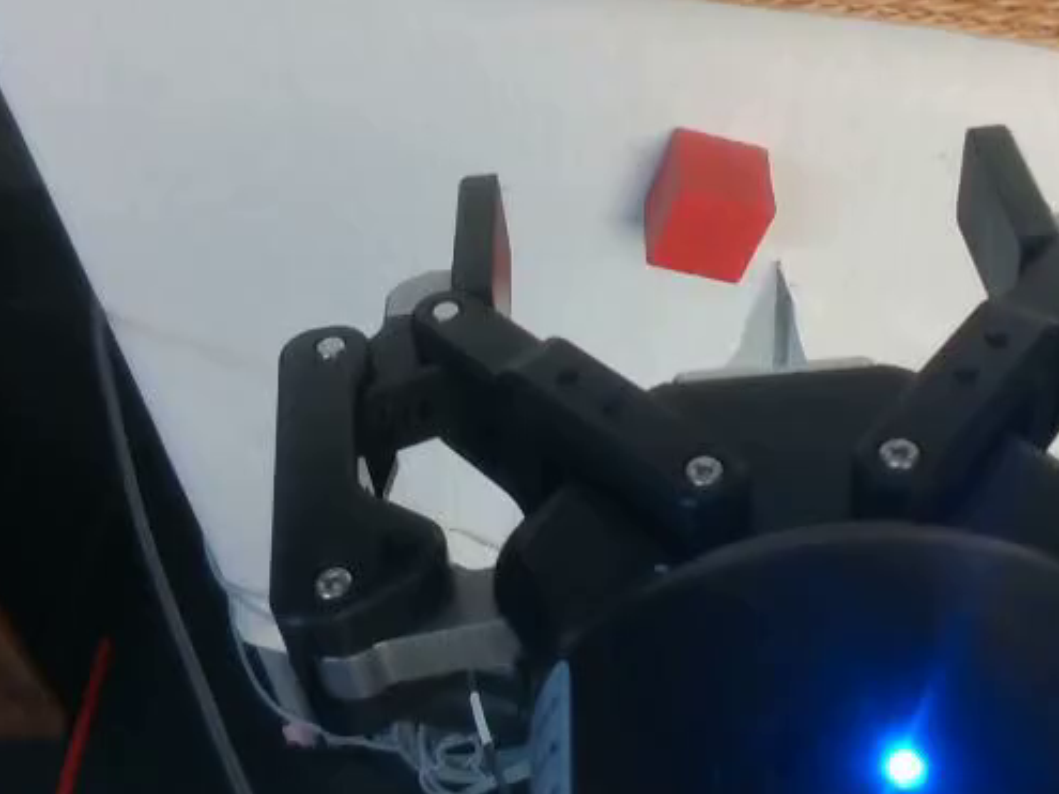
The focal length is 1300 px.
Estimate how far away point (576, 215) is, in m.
0.676
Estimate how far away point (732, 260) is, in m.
0.626
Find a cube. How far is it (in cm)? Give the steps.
Position in the image: (709, 204)
Edge pixels: (694, 273), (726, 139)
Size in pixels = sqrt((726 - 694)**2 + (273 - 139)**2) = 138 px
Physical size ~ 6.7 cm
Depth = focal length * physical size / size in pixels = 1300 * 6.7 / 138 = 63.1 cm
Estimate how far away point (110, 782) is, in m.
1.078
